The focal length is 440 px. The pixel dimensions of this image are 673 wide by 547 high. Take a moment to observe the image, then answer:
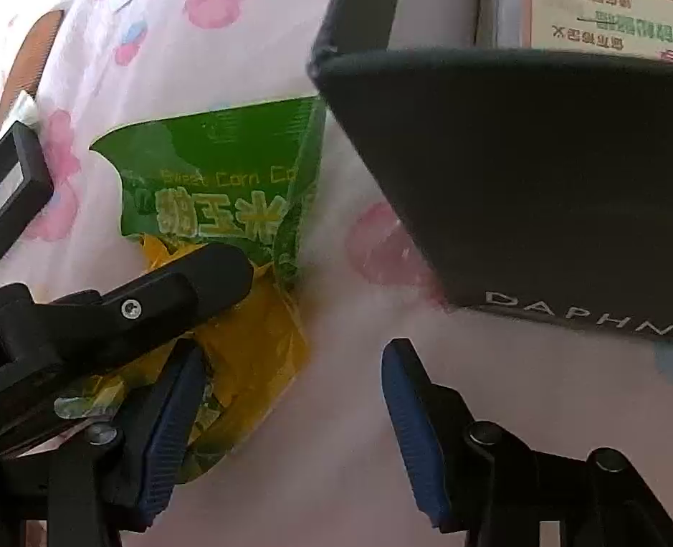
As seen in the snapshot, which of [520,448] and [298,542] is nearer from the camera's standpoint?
[520,448]

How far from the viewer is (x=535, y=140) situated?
1.86 inches

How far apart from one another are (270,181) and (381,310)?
5.4 centimetres

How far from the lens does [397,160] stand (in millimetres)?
61

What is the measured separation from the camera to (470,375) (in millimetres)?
126

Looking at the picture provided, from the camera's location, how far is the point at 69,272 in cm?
18.4

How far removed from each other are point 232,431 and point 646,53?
16.2 cm

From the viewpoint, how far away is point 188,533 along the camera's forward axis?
5.45 inches

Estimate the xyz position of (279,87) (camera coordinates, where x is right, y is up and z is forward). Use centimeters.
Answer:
(-2.2, 7.4, 16.5)

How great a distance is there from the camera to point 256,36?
0.575 feet

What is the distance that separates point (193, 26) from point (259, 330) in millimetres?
163

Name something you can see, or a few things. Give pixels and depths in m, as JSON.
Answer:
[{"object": "brown comb", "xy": [35, 51], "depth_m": 0.243}, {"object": "open box", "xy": [586, 188], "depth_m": 0.053}, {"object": "corn pack", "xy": [221, 188], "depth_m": 0.145}]

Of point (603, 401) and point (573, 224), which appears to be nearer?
point (573, 224)

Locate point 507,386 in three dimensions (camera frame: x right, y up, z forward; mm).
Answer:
(51, -34, 122)

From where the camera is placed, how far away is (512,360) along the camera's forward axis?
0.12m

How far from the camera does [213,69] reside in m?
0.18

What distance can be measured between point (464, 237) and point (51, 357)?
0.08 metres

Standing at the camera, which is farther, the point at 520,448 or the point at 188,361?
the point at 188,361
